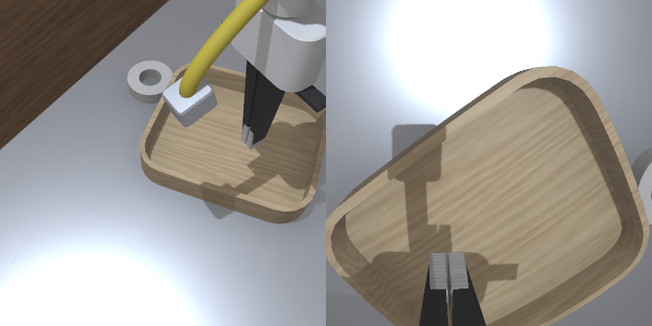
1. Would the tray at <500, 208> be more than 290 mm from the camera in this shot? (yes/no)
No
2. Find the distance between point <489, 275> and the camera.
223 mm
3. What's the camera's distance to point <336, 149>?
180 mm
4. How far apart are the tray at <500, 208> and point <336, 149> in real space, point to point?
131 mm
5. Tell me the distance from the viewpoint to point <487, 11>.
172 mm
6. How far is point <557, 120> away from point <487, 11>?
92 mm
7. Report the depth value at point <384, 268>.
207 mm
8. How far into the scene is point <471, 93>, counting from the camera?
186 mm
